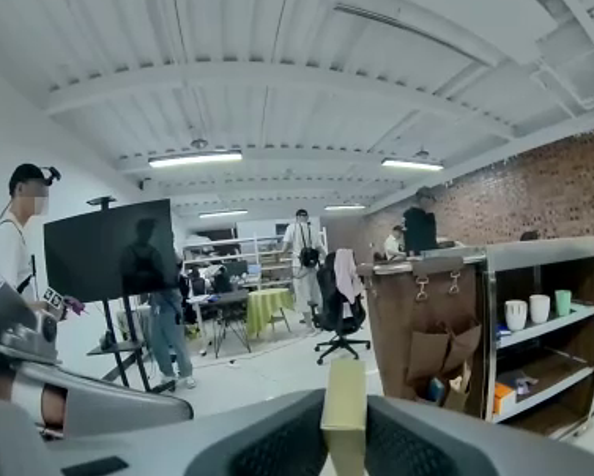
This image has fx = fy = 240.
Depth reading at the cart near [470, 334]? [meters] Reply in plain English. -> The camera sees the cart near [470, 334] at a depth of 0.48 m.
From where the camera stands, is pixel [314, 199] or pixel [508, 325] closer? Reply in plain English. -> Between pixel [314, 199] and pixel [508, 325], the one more in the foreground is pixel [508, 325].
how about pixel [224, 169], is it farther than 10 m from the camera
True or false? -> false
